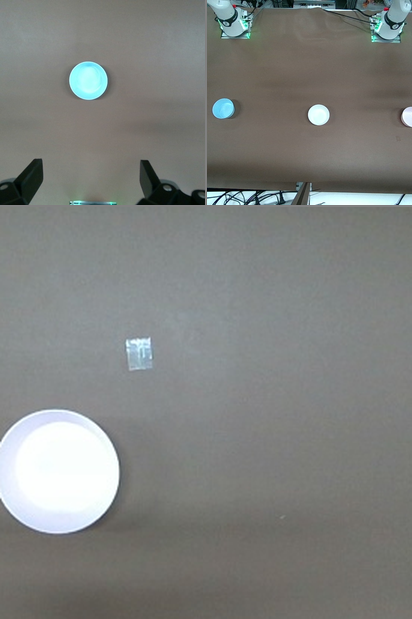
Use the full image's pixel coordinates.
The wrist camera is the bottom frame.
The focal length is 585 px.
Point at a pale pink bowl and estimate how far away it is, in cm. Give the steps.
Position in the image: (56, 470)
Edge pixels: (11, 426), (101, 517)
Apparent span = sqrt((101 - 11)^2 + (517 - 426)^2) = 128 px
Actual span: about 12.6 cm
Distance = focal length * actual span / apparent span = 585 * 12.6 / 128 = 57.6 cm
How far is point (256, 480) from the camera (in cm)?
59.6
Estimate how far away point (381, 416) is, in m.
0.584
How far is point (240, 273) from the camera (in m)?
0.563
